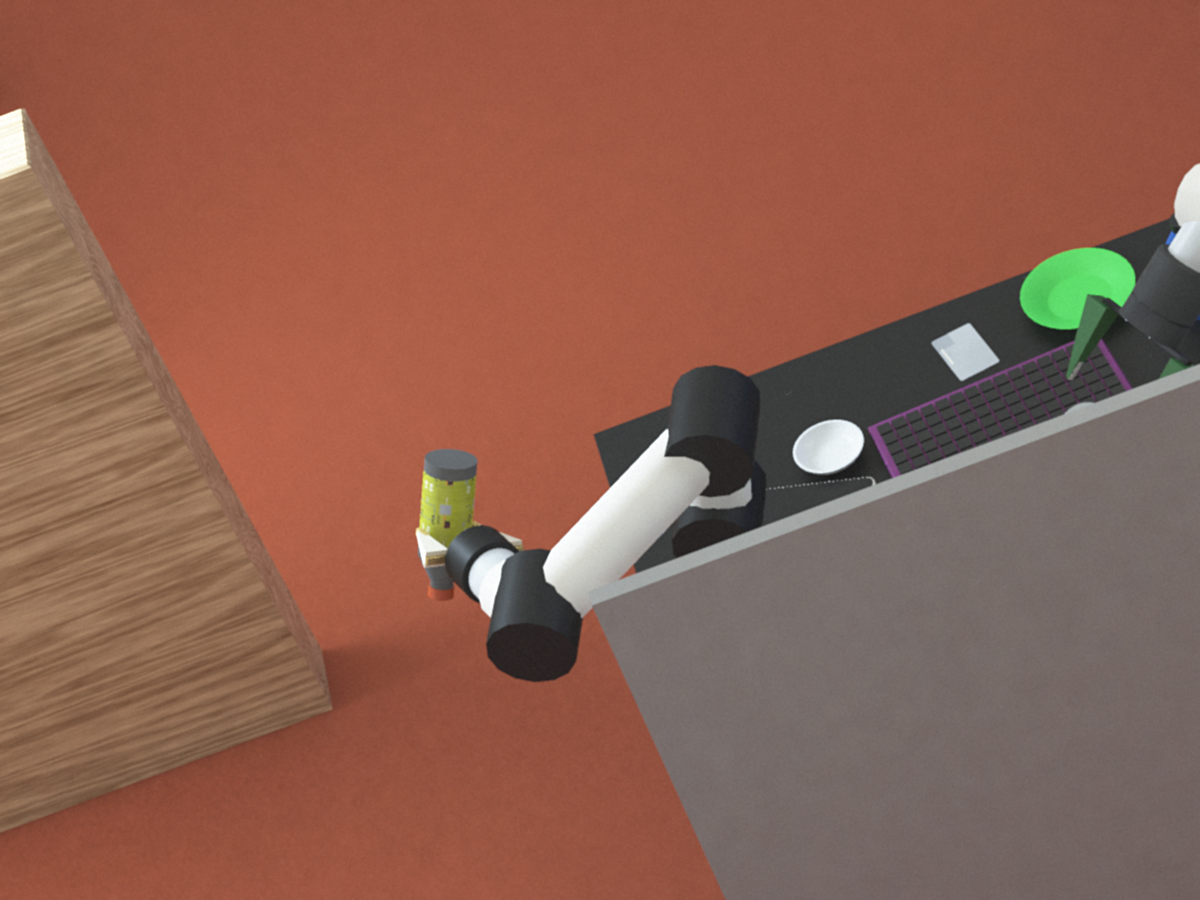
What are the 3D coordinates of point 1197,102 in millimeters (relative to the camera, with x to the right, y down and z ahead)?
(955, -555, 5110)

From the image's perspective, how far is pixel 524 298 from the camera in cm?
527.3

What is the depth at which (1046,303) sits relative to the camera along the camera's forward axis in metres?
3.937

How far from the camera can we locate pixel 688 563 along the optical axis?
3110 millimetres

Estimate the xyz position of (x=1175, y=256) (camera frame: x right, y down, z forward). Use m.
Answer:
(0.607, -0.204, 3.372)

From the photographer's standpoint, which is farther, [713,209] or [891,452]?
[713,209]

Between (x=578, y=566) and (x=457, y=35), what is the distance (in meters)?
2.569

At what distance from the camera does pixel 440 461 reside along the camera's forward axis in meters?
3.638

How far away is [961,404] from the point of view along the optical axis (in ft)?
12.603

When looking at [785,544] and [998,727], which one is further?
[998,727]

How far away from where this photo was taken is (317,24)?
6.014 m

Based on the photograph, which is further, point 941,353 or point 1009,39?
point 1009,39

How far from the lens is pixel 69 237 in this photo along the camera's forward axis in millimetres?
4096

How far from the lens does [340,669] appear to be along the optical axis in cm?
479.8

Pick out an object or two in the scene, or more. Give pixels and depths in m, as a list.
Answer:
- bowl [828, 447]: 3.877 m
- bottle [446, 507]: 3.638 m

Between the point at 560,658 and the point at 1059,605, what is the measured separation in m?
0.552

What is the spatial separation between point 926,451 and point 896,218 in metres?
1.383

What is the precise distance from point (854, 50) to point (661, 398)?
0.834 metres
